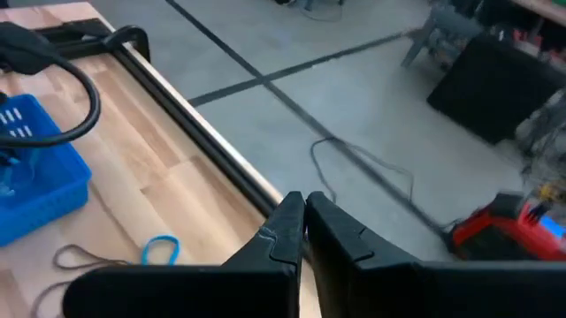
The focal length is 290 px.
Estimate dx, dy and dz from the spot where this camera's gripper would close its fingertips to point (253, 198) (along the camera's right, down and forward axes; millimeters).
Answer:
(-46, 33, 256)

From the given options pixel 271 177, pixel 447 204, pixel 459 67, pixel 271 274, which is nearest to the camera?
pixel 271 274

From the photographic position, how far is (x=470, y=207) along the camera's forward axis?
165.0 cm

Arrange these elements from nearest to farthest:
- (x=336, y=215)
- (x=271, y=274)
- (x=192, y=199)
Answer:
(x=271, y=274), (x=336, y=215), (x=192, y=199)

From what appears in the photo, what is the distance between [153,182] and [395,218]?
1.375m

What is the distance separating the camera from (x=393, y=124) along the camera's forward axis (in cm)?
201.4

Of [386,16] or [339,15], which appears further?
[386,16]

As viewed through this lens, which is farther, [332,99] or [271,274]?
[332,99]

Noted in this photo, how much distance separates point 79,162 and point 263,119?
147.1 cm

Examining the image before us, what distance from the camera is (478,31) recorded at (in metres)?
2.079

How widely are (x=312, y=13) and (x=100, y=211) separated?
3.068 meters

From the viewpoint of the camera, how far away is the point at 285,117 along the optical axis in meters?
1.797

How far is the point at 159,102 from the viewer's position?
1.477 ft

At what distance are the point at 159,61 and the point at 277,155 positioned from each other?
3.425ft

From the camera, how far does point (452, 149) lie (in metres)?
1.972

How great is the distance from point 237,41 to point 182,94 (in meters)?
0.785

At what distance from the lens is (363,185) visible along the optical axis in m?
1.579

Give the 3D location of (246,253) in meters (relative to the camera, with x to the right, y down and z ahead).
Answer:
(-0.008, 0.021, 0.062)

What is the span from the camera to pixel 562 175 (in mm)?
2065

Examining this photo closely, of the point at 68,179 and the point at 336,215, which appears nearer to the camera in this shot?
the point at 336,215

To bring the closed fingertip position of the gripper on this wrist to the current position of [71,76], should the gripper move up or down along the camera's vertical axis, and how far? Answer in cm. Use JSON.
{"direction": "up", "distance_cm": 14.5}

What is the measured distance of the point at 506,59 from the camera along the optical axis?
1.793 meters

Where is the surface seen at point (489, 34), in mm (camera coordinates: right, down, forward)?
(1382, -819, 1891)

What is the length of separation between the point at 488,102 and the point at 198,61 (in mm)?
2031

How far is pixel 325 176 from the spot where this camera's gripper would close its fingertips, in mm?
1470

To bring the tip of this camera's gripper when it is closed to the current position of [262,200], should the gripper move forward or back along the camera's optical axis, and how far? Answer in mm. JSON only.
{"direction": "forward", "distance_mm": 250}

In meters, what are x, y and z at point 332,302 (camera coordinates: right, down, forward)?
(0.013, 0.038, 0.074)
